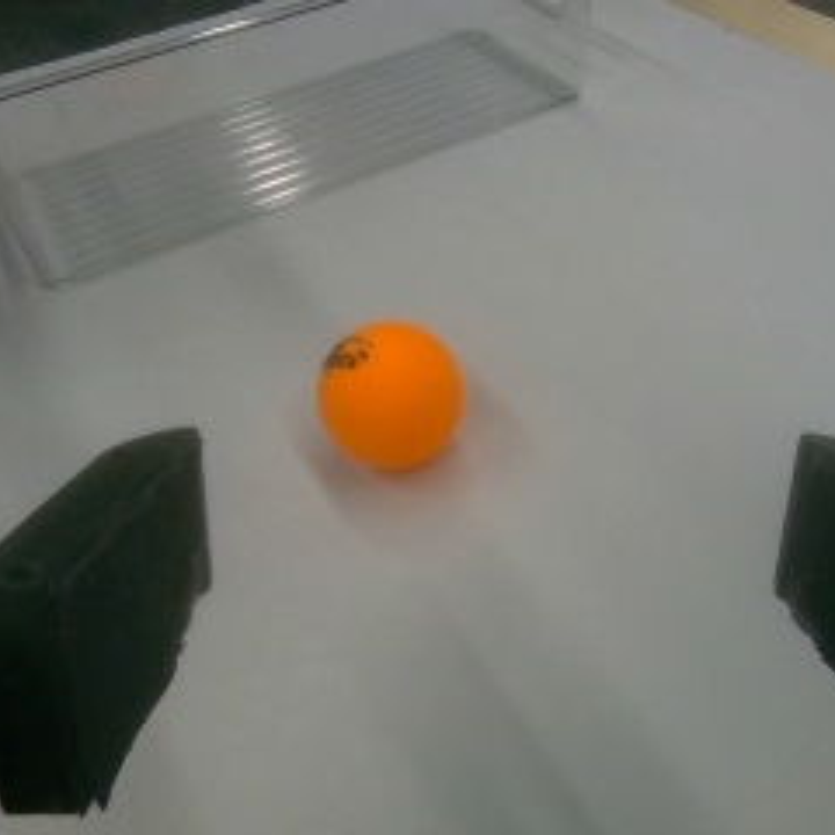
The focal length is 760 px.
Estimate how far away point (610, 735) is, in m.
0.169
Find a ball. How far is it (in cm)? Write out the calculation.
Position in the image: (387, 398)
Opposite edges: (391, 321), (391, 471)
Span in pixels = 471 - 321 = 150 px
True span: about 4.0 cm
Depth = focal length * true span / span in pixels = 760 * 4.0 / 150 = 20.3 cm
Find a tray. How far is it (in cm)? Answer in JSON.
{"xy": [262, 120], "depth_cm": 35.3}
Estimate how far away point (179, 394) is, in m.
0.244
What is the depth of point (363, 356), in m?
0.194
